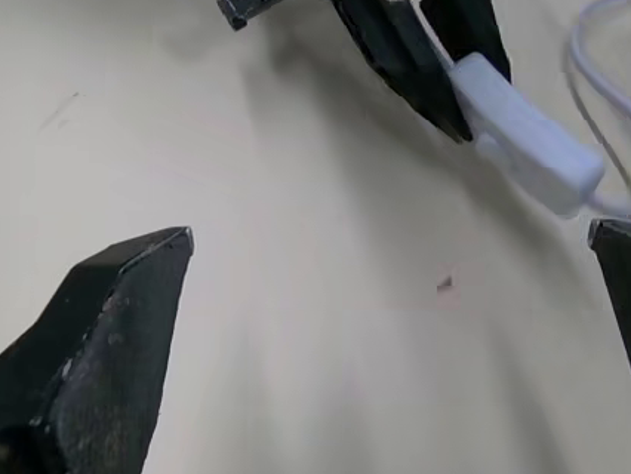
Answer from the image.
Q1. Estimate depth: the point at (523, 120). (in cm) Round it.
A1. 17

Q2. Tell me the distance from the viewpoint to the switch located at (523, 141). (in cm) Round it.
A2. 16

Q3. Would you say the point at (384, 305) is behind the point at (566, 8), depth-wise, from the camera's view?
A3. No

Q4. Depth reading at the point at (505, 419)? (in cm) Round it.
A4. 18

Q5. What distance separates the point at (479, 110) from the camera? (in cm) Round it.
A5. 17

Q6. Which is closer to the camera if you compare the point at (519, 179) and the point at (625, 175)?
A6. point at (519, 179)

